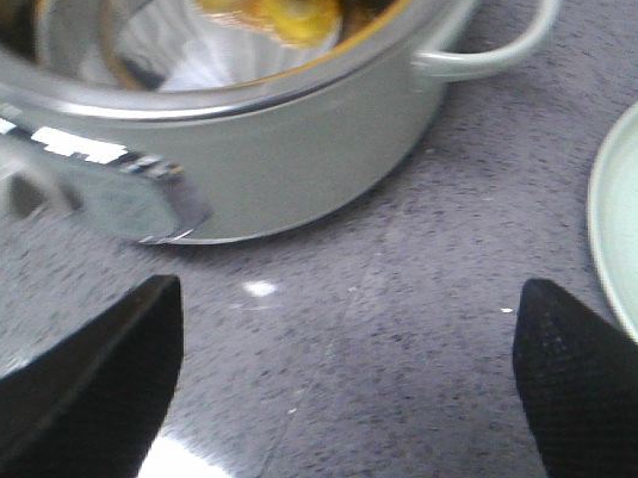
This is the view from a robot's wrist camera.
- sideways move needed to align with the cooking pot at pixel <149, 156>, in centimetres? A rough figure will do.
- For the cooking pot at pixel <149, 156>: 7 centimetres to the left.
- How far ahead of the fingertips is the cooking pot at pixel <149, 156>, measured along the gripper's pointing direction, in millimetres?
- 93 millimetres along the approach axis.
